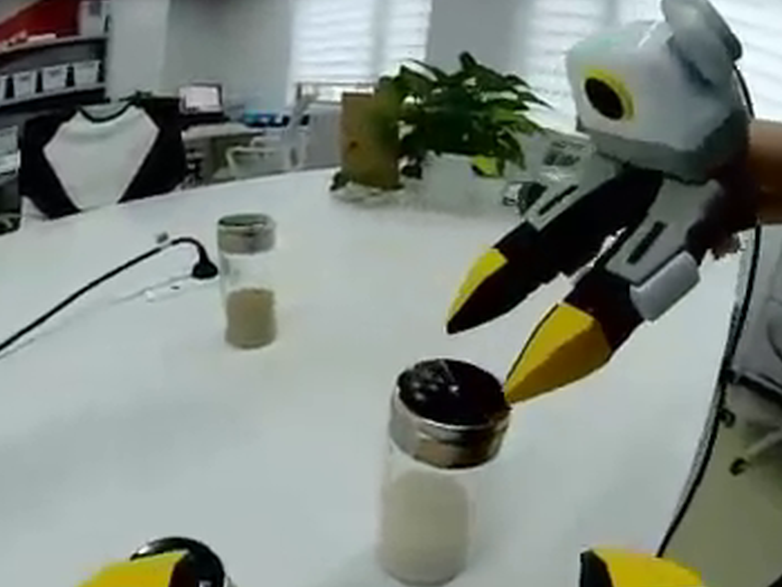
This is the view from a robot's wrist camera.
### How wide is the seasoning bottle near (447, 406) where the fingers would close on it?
1.7 inches

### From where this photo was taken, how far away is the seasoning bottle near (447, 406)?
About 7.7 inches.

